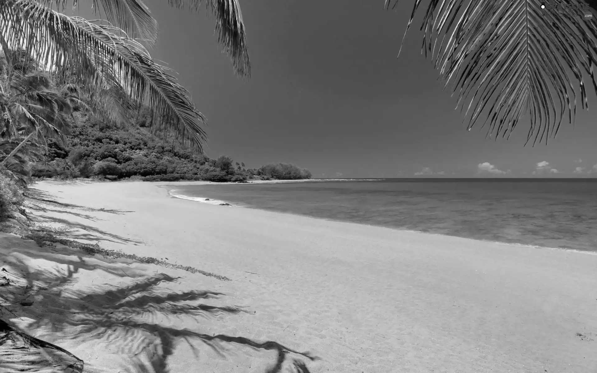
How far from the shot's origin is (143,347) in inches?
104

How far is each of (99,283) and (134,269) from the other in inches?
37.3

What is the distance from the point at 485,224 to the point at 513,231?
6.50ft

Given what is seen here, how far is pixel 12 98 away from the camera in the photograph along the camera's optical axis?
7.87 m

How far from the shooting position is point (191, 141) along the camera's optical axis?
4.08 meters

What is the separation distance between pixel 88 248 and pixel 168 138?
9.74ft

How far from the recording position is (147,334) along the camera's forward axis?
9.36 feet

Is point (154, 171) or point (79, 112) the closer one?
point (79, 112)

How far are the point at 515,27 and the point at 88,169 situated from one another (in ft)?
205

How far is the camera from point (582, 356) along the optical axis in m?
3.65

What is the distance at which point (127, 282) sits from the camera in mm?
4180

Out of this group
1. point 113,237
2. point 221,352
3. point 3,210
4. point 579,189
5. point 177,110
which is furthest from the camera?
point 579,189

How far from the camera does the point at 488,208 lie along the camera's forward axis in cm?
2309

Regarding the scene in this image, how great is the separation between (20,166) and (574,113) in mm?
16624

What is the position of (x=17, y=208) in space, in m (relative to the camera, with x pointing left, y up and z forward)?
(7.93, -0.62, 7.33)

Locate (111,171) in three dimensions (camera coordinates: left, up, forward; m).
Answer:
(40.00, 3.23, 55.44)

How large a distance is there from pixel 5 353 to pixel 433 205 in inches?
1110

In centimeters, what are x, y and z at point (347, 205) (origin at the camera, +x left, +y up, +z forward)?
(-482, -187, 2534)

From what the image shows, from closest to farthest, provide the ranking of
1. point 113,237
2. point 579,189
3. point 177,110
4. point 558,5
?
point 558,5, point 177,110, point 113,237, point 579,189

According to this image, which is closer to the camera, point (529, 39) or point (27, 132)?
point (529, 39)

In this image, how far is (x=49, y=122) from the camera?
36.7 feet

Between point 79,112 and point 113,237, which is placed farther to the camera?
point 79,112

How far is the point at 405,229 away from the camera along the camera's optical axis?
13820 mm
